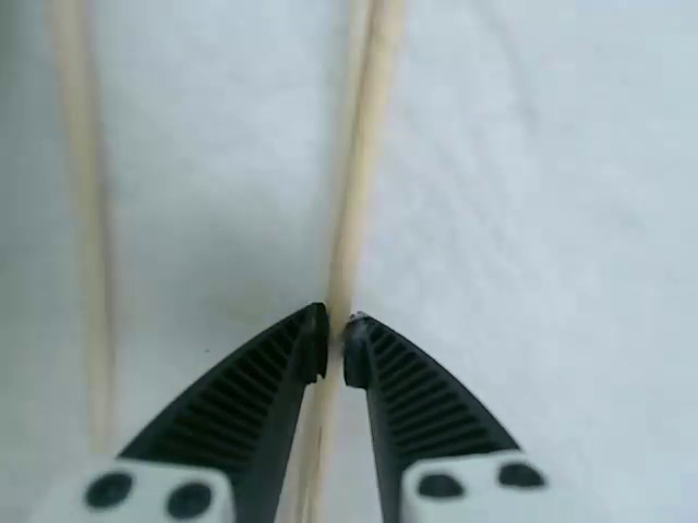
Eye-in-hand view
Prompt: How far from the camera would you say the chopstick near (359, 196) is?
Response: The camera is 116 millimeters from the chopstick near (359, 196).

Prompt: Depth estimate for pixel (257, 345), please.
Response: Pixel (257, 345) sits about 110 millimeters away.

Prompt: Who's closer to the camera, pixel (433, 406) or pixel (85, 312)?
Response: The closer one is pixel (433, 406).

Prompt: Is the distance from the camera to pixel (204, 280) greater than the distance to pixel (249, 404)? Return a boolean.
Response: True

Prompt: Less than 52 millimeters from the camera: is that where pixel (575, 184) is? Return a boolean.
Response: False

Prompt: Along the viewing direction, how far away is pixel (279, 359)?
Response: About 108 millimeters from the camera.

